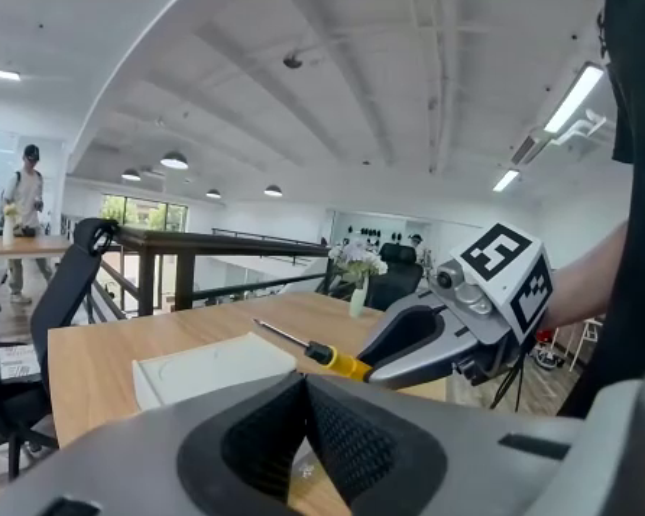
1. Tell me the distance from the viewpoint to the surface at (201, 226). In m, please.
about 5.95 meters
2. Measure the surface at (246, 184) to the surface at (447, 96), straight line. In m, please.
about 5.36 meters
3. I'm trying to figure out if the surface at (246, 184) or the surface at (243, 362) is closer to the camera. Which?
the surface at (243, 362)
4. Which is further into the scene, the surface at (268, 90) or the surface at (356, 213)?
the surface at (356, 213)
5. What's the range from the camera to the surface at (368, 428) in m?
about 0.06 meters
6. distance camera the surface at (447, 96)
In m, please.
about 2.49 meters
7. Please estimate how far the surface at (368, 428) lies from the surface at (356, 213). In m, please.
about 6.06 meters
